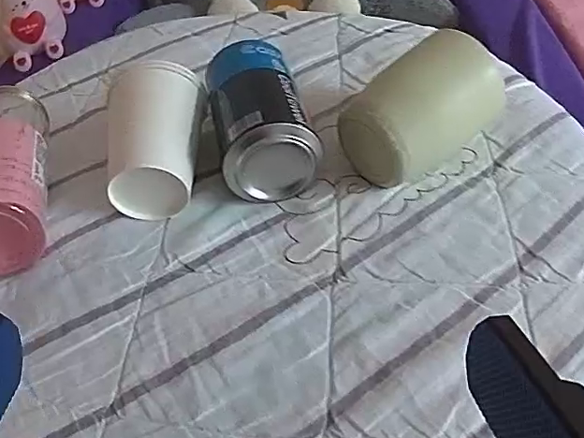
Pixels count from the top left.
Estimate the white paper cup at <150, 139>'s real width, not how big it looks in the image. Answer in m. Round it. Answer in JSON.
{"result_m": 0.06}

Across, is the sage green cup at <419, 107> bigger than 0.034 m? Answer in JSON.
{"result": true}

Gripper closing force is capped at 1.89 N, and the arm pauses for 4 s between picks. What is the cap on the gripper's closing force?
The closing force is capped at 1.89 N.

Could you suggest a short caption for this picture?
Containers lying on a striped quilt

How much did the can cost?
I can't tell the can's price from a photo.

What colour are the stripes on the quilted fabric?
The stripes are a greyish purple.

